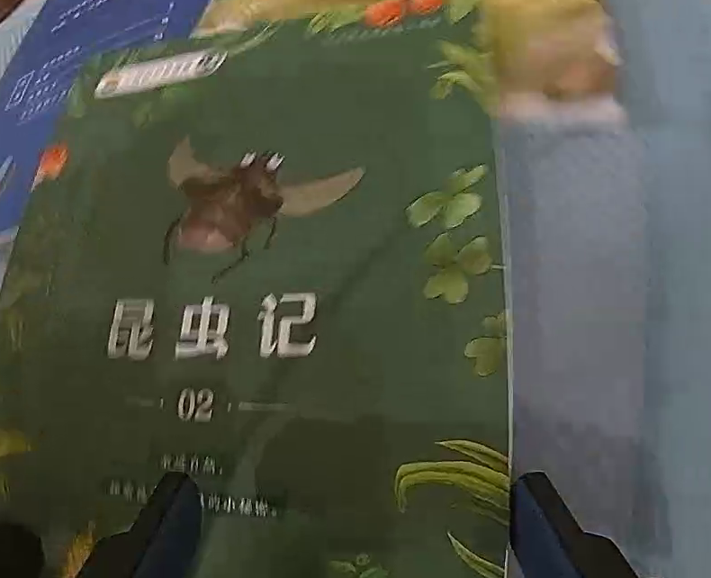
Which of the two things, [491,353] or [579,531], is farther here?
[491,353]

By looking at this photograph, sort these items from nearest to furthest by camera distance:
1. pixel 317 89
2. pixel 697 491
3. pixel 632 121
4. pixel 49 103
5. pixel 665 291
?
pixel 697 491, pixel 665 291, pixel 632 121, pixel 317 89, pixel 49 103

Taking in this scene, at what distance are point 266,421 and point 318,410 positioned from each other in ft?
0.04

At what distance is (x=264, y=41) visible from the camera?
0.628ft

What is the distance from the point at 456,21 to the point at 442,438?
5.31 inches

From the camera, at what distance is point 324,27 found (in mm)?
186

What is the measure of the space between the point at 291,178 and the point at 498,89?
6.8 centimetres

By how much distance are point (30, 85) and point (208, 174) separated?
7.08 inches

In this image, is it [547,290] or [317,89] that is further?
[317,89]

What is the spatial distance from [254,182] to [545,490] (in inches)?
4.60

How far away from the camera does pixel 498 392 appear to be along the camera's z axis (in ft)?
0.39

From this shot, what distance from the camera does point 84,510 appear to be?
0.14 meters

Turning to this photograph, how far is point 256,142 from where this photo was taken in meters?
0.17

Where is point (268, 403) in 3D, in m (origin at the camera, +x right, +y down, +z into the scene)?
(-0.022, 0.028, 0.135)

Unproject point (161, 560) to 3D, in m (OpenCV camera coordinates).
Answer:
(-0.034, 0.047, 0.085)

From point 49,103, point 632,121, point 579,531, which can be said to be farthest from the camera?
point 49,103

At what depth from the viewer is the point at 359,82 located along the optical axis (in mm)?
168

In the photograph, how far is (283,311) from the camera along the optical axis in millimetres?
143

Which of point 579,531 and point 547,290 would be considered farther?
point 547,290

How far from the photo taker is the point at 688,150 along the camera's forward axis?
139 millimetres

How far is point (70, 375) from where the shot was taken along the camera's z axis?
0.509 ft

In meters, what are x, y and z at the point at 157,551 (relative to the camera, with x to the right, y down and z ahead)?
(-0.035, 0.045, 0.084)

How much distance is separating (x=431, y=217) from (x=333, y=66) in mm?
69
